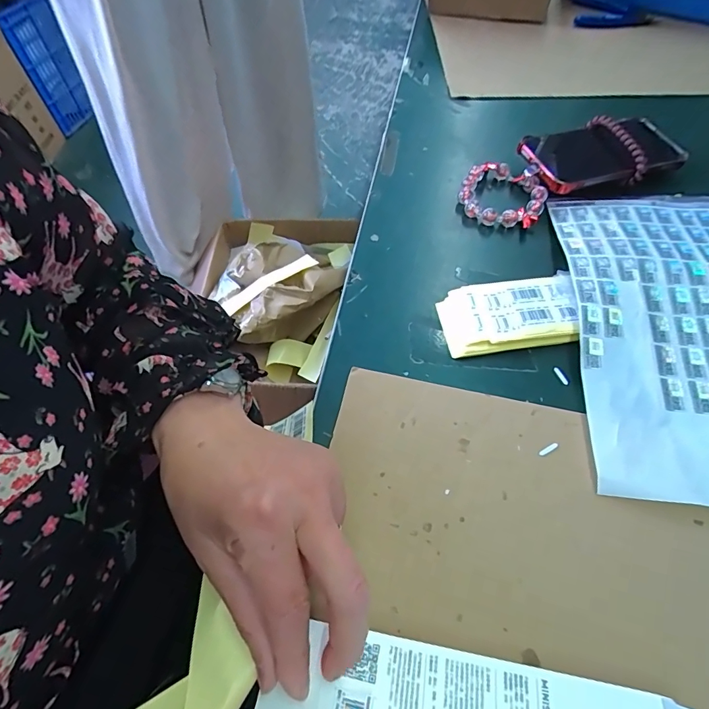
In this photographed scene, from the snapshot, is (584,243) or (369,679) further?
(584,243)

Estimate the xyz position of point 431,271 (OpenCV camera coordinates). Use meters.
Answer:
(0.070, -0.075, 0.382)

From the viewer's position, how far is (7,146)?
21.6 cm

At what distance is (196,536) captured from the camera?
206 mm

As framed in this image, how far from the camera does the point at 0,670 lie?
166mm

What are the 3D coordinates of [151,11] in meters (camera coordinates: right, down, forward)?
(-0.348, -0.587, 0.722)

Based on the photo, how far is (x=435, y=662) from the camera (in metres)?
0.215

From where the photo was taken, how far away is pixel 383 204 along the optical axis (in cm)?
43.0

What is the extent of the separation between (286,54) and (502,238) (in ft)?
2.796

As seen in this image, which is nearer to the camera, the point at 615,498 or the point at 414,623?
the point at 414,623

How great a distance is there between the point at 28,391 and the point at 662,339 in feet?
1.320

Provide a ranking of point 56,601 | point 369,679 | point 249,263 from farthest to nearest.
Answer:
point 249,263
point 369,679
point 56,601

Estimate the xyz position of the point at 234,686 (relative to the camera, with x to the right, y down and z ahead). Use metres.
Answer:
(-0.059, 0.164, 0.208)

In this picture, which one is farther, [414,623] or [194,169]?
[194,169]

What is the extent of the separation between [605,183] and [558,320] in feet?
0.590

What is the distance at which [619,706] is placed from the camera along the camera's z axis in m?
0.205

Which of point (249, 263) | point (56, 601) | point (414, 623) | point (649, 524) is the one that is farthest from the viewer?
point (249, 263)

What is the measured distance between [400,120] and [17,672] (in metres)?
0.567

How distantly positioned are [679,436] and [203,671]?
1.076 ft

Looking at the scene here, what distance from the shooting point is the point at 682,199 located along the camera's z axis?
41.2cm

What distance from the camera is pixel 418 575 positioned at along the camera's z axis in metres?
0.257

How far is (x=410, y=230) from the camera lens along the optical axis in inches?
16.15

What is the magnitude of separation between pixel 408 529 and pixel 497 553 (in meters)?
0.057
